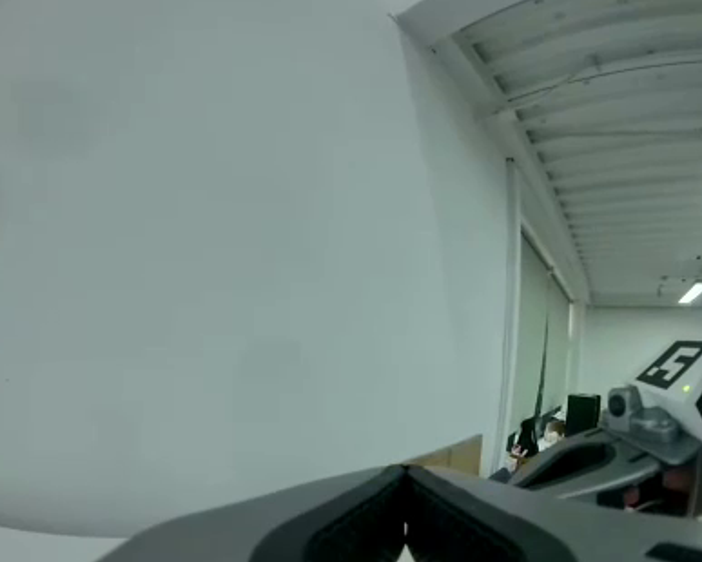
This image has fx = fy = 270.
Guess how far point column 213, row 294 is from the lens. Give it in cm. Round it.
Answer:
About 49 cm
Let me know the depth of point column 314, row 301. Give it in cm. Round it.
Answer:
About 61 cm
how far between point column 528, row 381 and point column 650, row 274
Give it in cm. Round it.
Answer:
About 256 cm
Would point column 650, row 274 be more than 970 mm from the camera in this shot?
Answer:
Yes
